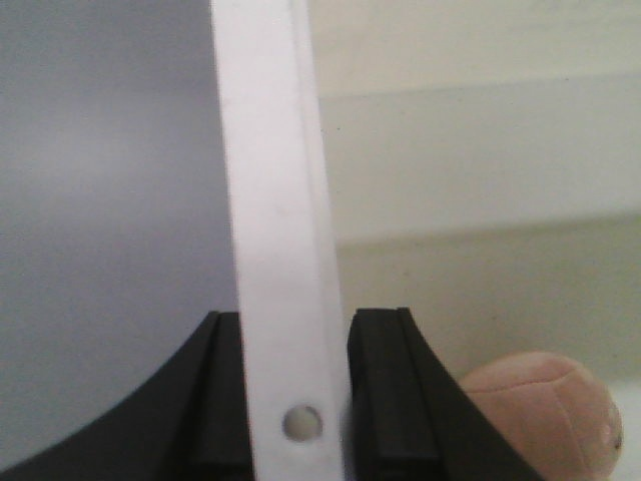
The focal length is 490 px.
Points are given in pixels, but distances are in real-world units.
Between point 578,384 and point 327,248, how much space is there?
0.214 metres

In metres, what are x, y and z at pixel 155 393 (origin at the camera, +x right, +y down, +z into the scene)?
(-0.026, 0.030, 0.084)

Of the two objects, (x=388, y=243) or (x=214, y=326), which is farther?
(x=388, y=243)

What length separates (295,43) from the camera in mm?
91

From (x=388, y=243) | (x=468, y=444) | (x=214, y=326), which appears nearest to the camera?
(x=468, y=444)

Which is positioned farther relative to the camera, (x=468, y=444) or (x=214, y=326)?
(x=214, y=326)

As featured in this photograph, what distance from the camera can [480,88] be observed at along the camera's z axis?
0.352 m

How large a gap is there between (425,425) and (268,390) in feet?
0.082

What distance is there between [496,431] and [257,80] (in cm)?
7.0

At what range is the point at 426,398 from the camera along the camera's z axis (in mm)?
84

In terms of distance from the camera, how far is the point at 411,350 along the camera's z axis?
3.83 inches

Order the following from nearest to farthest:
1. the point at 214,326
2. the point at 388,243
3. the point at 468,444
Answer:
the point at 468,444 < the point at 214,326 < the point at 388,243

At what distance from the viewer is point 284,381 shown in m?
0.078

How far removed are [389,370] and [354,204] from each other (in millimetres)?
225

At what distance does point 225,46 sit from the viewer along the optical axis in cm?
9.0

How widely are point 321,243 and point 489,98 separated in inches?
11.86

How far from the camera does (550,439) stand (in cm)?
23.0

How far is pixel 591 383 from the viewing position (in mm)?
242

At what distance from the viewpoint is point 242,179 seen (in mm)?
86

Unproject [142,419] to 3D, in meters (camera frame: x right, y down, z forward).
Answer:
(-0.025, 0.031, 0.076)

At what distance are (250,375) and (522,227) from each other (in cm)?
27.9

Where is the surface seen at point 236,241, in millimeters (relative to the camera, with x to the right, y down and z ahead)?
(-12, 4, 85)
